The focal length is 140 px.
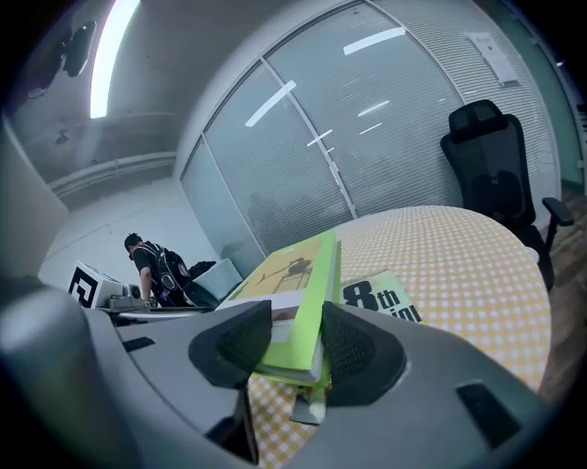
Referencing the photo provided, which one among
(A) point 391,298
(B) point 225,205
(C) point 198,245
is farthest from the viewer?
(C) point 198,245

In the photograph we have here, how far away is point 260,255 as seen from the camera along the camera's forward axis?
5.410ft

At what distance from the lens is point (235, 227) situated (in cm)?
165.7

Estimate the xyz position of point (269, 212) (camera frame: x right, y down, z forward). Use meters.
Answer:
(-0.237, -0.215, 1.332)

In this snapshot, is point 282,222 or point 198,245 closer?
point 282,222

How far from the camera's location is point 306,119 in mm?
842

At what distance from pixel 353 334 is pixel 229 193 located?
1694 mm

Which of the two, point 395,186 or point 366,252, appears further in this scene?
point 395,186

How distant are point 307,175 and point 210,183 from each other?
51.47 inches

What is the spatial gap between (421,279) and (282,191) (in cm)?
112.8

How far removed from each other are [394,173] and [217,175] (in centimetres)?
174.6

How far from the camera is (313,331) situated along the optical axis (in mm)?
93

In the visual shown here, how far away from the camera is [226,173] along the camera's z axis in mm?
1390

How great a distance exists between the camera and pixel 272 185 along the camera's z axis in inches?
47.14

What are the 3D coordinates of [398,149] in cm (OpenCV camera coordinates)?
(65.7, -53.5, 67.0)

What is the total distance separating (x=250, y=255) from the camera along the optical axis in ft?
5.716

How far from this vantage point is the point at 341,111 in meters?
0.721

